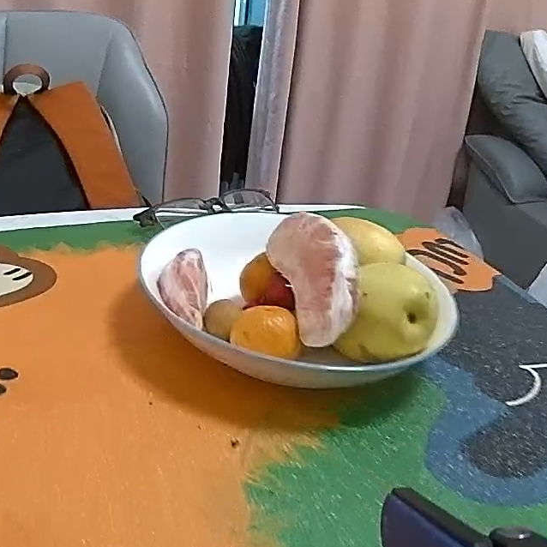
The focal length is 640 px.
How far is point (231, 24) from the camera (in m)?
1.471
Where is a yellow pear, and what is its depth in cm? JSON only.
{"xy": [396, 303], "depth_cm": 33.2}
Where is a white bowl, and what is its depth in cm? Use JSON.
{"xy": [230, 241], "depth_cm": 45.8}
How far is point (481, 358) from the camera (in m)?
0.405
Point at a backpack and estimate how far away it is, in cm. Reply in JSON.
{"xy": [6, 152], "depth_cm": 74.6}
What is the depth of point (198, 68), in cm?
154.1
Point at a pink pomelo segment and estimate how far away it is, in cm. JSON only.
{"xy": [315, 256], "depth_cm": 34.8}
